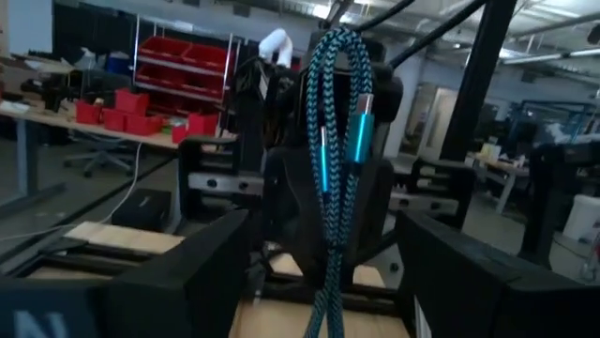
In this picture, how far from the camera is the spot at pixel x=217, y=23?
approx. 4.953m

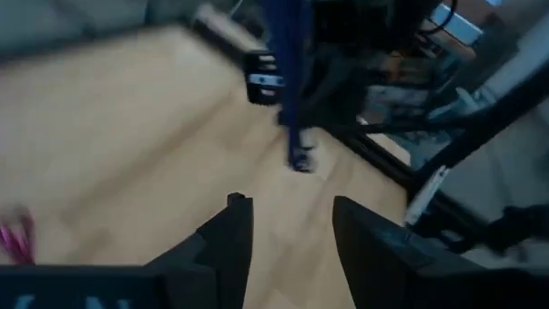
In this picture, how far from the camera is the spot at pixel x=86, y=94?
approx. 0.489m

